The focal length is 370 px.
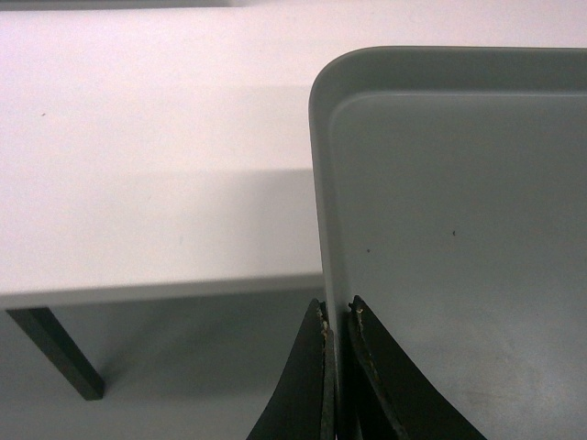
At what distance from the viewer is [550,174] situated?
137 mm

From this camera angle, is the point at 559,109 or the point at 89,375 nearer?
the point at 559,109

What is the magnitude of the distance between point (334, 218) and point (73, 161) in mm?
200

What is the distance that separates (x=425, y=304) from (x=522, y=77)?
0.374 ft

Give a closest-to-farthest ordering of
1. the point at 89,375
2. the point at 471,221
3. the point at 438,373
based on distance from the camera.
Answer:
the point at 438,373 → the point at 471,221 → the point at 89,375

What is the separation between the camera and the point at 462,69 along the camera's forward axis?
15.0 cm

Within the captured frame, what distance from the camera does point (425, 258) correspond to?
11.5cm

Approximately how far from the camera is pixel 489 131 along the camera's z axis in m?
0.15

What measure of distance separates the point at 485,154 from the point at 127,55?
0.948 ft

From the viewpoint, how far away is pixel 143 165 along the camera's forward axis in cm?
24.0

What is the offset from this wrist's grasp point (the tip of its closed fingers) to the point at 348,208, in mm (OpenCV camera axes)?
(8, -28, 24)

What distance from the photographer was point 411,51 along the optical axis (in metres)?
0.15

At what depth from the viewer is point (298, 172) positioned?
240 mm

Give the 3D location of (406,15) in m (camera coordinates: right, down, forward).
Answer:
(0.105, -0.204, 0.355)

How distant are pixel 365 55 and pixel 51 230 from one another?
194 millimetres

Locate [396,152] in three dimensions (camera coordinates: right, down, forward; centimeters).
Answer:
(3.7, -2.8, 13.9)

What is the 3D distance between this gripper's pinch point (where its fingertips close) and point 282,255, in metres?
0.11

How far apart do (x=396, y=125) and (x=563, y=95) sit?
0.264ft

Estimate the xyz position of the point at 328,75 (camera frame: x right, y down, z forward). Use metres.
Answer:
(0.012, -0.059, 0.145)

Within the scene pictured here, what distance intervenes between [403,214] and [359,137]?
37mm

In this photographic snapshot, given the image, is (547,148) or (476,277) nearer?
(476,277)

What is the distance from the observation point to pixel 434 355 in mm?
99

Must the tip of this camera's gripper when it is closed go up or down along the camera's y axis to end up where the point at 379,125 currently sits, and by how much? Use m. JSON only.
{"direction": "up", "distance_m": 0.062}

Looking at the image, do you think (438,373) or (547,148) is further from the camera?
(547,148)

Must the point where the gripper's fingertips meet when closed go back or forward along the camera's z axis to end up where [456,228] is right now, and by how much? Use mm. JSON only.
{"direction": "forward", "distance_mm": 22}

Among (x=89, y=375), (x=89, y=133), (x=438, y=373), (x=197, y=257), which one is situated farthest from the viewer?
(x=89, y=375)

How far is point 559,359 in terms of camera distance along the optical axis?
103 mm
